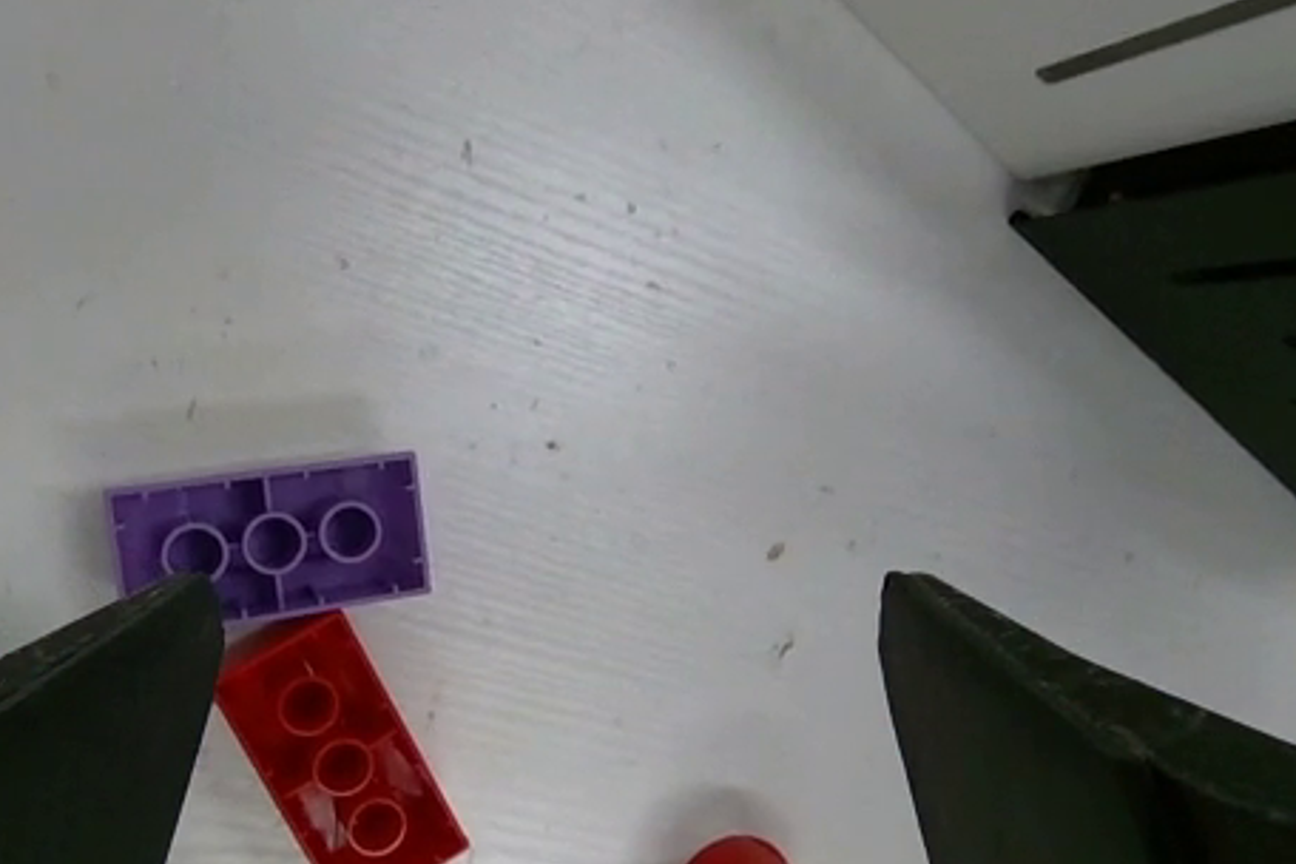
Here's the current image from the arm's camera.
in the photo, does the purple lego near x=302, y=538 have to go down or up to get to the red lego near x=308, y=709?
A) down
B) up
A
Robot gripper fingers open to 2cm: is the purple lego near x=302, y=538 too wide to fit between them?
A) No
B) Yes
B
If we moved the purple lego near x=302, y=538 instead of the camera, which way sideways would it need to go to be horizontally centred in the photo?
A) left
B) right
B
which direction does the red lego near x=308, y=709 have to move sideways to be centered in the pic?
A) right
B) left
A
